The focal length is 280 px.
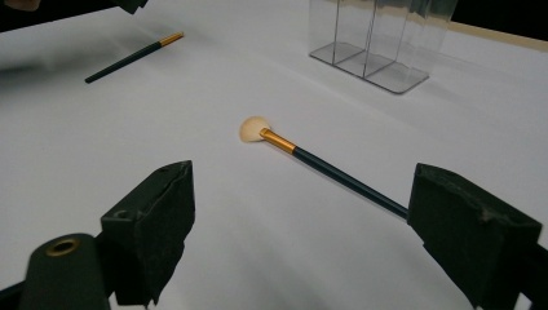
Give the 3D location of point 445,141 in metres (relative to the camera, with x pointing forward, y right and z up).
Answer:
(0.216, 0.133, 0.010)

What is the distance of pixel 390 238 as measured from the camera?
162mm

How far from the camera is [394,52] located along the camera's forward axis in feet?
0.81

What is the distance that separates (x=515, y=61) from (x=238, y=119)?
30.3 centimetres

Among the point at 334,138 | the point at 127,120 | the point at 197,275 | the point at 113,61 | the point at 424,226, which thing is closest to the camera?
the point at 424,226

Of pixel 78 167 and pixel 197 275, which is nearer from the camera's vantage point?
pixel 197 275

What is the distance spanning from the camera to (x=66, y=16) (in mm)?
525

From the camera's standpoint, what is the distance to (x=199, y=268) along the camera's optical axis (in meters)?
0.16

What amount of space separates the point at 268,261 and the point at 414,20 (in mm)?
213

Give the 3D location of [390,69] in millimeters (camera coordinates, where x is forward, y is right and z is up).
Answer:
(260, 109, 80)

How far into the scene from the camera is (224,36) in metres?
0.40

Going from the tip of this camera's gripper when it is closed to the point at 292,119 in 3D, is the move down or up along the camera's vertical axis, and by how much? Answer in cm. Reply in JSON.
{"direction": "up", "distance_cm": 3.8}

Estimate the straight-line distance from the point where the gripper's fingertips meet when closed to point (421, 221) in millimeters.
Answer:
47

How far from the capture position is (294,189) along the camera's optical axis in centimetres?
19.3

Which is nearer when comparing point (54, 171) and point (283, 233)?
point (283, 233)

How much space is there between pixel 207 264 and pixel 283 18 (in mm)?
396

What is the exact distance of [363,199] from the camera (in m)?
0.18

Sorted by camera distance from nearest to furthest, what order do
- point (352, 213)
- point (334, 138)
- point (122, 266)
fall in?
point (122, 266) < point (352, 213) < point (334, 138)

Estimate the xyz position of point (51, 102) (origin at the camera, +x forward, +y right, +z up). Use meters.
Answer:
(0.303, -0.242, 0.057)

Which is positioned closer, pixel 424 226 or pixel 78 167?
pixel 424 226

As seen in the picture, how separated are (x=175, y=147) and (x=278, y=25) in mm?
278

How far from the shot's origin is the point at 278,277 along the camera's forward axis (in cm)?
15.1

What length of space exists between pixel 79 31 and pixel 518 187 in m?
0.59

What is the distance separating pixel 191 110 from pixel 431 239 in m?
0.24

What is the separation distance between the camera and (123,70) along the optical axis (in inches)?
13.64

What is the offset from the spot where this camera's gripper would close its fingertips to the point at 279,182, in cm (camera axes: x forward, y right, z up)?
(8.6, -0.5, -1.3)

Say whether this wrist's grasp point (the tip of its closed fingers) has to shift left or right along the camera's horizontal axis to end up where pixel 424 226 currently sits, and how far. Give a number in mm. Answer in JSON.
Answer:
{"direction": "right", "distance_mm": 38}
